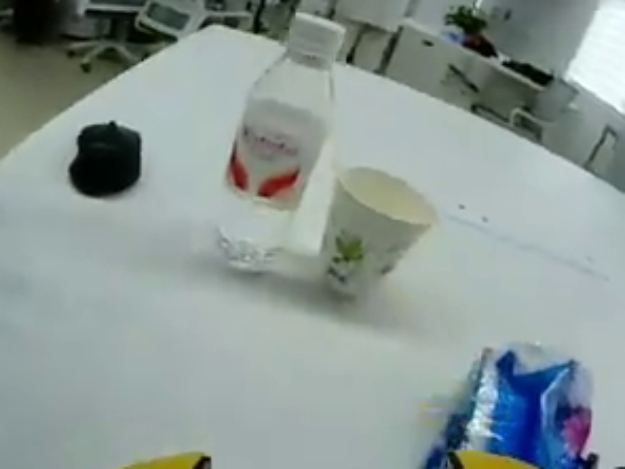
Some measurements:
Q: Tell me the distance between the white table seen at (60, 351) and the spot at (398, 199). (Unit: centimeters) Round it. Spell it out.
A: Twenty-five centimetres
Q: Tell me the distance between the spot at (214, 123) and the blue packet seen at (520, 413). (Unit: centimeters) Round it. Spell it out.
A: Forty-four centimetres
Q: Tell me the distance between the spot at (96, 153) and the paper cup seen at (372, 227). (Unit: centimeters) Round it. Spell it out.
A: Twenty-three centimetres
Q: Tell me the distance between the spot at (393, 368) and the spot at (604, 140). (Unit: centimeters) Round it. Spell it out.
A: Three hundred forty-three centimetres
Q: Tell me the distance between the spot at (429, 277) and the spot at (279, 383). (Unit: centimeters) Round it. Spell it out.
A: Nineteen centimetres
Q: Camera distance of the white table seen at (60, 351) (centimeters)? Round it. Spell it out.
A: Twenty-two centimetres
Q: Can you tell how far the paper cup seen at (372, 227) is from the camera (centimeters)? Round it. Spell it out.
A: Twenty-nine centimetres
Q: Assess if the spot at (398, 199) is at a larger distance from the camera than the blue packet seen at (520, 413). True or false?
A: True
